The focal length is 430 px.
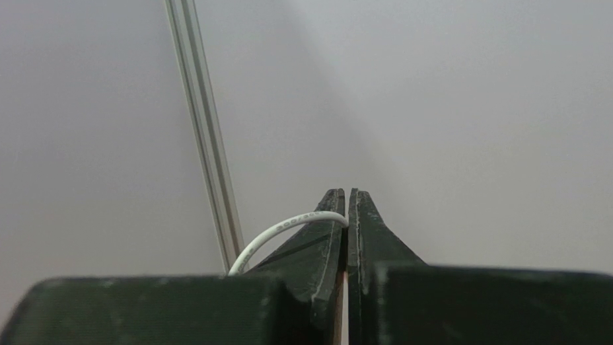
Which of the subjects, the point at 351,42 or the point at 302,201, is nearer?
the point at 351,42

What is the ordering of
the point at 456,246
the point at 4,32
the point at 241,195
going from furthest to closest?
the point at 241,195, the point at 4,32, the point at 456,246

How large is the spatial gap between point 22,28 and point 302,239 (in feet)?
2.001

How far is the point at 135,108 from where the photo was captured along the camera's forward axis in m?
0.643

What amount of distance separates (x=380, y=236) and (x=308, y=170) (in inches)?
17.13

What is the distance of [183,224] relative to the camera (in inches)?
27.92

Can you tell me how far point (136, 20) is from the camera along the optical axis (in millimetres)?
622

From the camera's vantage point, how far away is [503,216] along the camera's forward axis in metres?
0.347

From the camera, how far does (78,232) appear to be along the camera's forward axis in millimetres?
620

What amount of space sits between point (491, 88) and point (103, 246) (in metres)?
0.567

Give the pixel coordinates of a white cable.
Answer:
(270, 234)

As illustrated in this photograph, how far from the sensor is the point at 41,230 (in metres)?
0.596

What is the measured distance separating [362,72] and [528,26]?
16.6cm

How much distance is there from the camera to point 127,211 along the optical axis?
65.6cm

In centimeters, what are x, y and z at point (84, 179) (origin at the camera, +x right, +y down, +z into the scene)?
(-30.5, 0.9, 61.6)

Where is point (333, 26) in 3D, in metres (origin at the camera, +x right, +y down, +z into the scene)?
(0.028, -0.149, 0.428)

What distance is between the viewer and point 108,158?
0.630 metres

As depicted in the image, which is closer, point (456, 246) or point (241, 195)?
point (456, 246)
